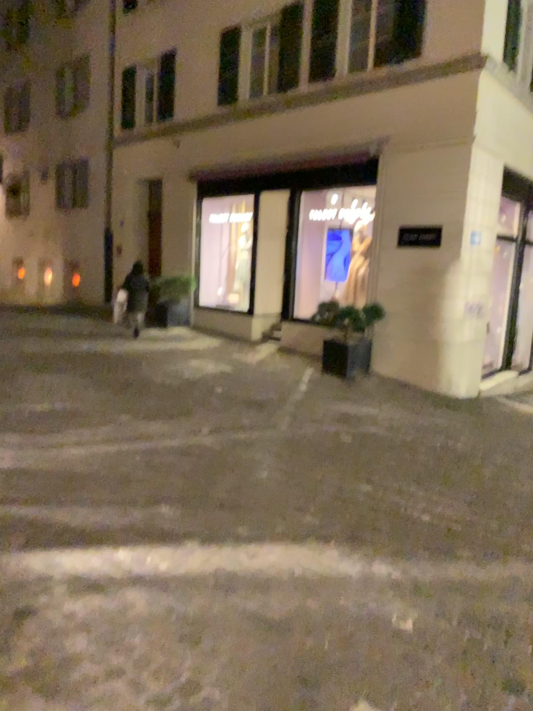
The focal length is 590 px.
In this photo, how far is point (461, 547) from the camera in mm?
3504

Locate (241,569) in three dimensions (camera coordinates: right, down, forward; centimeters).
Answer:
(-12, 107, 285)

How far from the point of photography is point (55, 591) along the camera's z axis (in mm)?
2469

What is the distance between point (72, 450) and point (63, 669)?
263 cm

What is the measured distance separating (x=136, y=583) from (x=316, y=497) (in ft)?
5.79

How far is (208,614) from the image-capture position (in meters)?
2.41

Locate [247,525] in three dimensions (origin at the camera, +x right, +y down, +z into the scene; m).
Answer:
(-0.11, 1.03, 3.44)

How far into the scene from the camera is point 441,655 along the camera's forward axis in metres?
2.31

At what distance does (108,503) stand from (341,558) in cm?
141

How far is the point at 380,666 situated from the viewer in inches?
86.2

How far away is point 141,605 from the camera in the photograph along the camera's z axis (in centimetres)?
242

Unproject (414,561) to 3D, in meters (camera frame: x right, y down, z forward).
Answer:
(0.80, 1.16, 3.20)

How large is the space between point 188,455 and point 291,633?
244 centimetres

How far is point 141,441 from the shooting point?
4.86m

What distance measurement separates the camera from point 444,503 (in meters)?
4.36

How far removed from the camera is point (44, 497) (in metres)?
3.51
